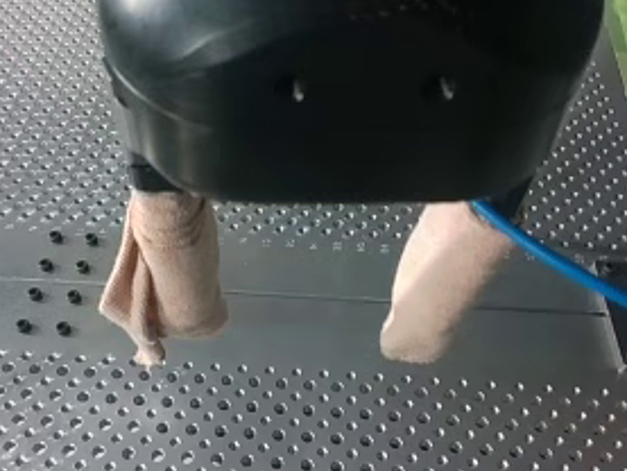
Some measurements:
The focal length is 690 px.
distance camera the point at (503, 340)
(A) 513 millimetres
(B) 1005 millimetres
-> A
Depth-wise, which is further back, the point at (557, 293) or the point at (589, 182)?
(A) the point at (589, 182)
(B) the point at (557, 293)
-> A
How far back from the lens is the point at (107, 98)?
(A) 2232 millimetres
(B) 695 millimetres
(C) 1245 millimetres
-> B
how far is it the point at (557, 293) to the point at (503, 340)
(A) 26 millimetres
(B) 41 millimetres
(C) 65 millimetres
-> C
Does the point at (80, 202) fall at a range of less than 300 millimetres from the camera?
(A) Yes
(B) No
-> B
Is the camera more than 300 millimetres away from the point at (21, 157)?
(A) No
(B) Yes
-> B
